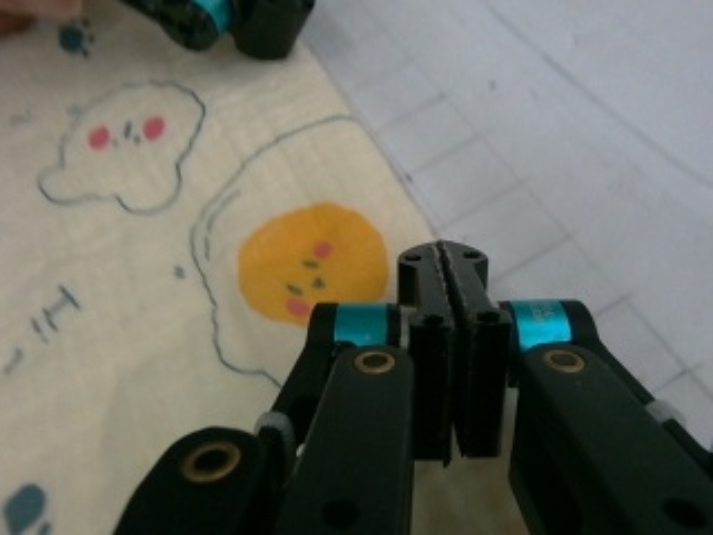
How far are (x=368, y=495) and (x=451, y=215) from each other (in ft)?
0.29

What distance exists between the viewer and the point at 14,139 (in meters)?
0.18

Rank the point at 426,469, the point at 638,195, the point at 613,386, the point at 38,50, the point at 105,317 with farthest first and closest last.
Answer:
the point at 38,50, the point at 105,317, the point at 638,195, the point at 426,469, the point at 613,386

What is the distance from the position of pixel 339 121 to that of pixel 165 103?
64 mm

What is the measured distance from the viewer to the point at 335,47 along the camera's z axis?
0.16 meters

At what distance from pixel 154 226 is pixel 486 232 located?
97 millimetres

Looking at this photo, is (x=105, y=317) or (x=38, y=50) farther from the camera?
(x=38, y=50)

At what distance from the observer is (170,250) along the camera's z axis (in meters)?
0.14

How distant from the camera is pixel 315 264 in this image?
0.12 metres

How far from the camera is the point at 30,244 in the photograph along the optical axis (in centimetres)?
15.6

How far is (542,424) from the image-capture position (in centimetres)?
6.3

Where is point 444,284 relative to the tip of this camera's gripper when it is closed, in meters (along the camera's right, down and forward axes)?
(0.000, -0.005, -0.023)

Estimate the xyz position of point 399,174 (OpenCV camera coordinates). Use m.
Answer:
(0.012, -0.026, 0.135)

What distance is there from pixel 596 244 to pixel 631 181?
0.02 m

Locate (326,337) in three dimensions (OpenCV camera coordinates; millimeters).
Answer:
(-5, 12, 83)

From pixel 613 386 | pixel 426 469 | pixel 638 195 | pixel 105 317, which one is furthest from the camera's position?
pixel 105 317

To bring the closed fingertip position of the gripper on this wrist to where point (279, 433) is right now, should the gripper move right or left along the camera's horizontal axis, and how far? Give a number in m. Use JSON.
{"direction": "left", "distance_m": 0.027}

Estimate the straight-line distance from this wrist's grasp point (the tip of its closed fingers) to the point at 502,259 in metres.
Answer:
0.02

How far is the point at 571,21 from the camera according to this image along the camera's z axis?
0.14 metres

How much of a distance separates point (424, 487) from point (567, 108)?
0.11m

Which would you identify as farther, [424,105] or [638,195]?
[424,105]

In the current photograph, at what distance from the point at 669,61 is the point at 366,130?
0.09 metres

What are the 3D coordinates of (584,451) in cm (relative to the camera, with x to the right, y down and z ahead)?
(2.6, 2.1, 5.2)

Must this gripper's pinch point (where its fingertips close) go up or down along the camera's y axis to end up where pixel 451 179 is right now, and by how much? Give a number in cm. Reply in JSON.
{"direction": "up", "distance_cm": 3.2}

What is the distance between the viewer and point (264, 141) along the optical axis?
0.15 m

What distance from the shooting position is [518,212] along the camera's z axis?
12.2 cm
